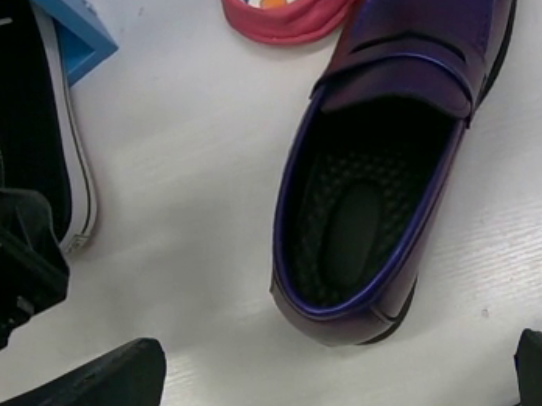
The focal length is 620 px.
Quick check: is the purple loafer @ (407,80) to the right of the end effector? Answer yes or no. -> yes
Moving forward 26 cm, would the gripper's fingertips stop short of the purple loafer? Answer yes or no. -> no
